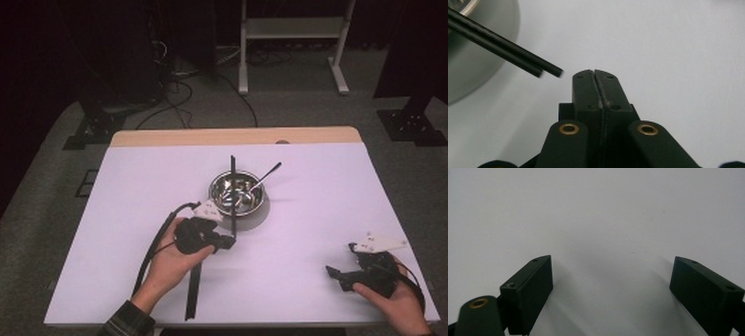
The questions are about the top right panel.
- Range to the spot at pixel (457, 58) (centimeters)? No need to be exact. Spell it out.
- fifteen centimetres
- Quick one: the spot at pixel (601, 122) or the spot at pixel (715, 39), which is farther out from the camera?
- the spot at pixel (715, 39)
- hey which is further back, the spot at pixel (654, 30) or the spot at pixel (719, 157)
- the spot at pixel (654, 30)
